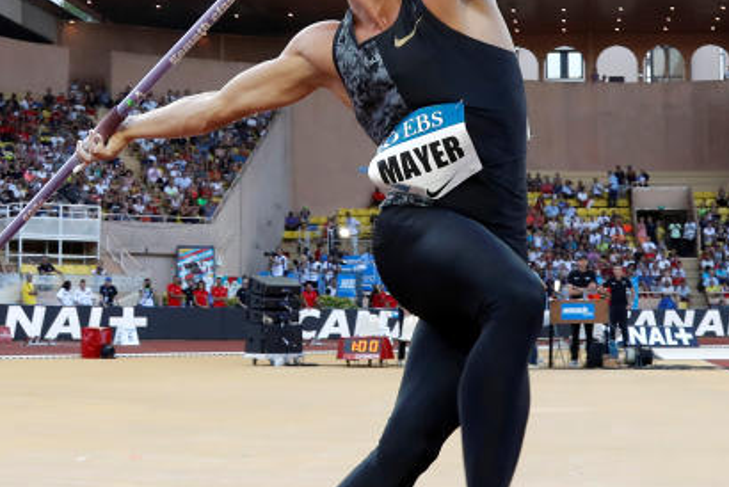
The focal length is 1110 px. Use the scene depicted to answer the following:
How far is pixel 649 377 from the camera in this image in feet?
50.1

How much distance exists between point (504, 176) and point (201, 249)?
33179mm

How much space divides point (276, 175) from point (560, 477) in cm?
3727

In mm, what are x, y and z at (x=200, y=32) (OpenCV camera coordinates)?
(-641, -827, 4361)

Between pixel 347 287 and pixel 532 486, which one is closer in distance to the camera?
pixel 532 486

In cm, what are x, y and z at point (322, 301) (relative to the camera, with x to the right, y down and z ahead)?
(-104, 146, 2855)

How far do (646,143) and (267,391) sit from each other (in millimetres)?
36754

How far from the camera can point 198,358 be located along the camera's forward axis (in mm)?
21208

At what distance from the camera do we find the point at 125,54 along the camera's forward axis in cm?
4569

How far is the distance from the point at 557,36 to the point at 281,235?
17.0 meters

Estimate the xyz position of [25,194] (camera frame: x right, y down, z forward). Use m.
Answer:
(-10.77, -1.59, 36.10)

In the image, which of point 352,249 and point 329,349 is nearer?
point 329,349

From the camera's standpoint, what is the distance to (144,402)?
11.7 meters

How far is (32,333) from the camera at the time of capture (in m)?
26.5

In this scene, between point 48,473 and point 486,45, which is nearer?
point 486,45

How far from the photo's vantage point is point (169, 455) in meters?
7.47

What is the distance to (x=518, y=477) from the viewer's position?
6.34 metres

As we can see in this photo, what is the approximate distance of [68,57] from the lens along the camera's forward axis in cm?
4598

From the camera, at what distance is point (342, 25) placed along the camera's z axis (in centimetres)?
316

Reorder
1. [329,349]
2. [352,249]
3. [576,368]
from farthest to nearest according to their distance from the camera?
[352,249]
[329,349]
[576,368]

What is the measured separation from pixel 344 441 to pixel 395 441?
5.48 meters

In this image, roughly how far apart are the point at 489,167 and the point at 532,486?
359 cm

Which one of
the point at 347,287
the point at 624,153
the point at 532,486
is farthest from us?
the point at 624,153
